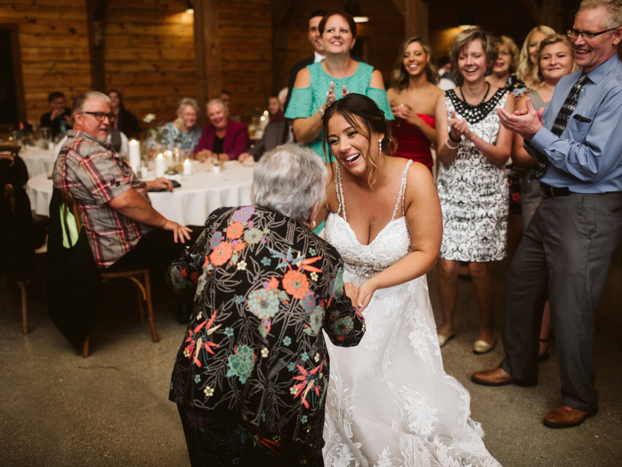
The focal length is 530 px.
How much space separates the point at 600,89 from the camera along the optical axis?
78.5 inches

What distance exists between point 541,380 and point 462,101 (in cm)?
145

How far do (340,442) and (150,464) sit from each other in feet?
2.45

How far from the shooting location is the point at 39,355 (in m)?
2.92

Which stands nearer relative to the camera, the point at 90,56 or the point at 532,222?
the point at 532,222

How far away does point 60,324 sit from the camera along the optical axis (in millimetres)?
2864

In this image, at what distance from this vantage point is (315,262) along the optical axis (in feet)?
4.21

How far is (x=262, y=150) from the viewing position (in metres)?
4.74

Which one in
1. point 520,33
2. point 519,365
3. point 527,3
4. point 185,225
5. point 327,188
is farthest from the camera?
point 520,33

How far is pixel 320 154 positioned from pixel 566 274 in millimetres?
1327

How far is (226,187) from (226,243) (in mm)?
2239

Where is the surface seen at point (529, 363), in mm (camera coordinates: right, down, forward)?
(1021, 608, 2498)

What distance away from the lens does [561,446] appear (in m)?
2.12

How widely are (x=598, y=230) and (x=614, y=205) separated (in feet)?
0.36

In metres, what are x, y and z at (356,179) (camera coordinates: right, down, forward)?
(0.17, -0.20, 2.01)

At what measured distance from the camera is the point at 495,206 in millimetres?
2733

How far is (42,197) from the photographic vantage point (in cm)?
333

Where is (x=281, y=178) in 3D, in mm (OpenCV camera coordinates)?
(-73, -136, 1323)

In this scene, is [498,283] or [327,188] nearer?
[327,188]

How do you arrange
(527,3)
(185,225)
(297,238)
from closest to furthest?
(297,238) → (185,225) → (527,3)

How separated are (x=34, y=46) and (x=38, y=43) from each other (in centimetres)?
9

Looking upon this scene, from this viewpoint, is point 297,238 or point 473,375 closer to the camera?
point 297,238

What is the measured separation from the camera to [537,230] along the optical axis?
2278 mm
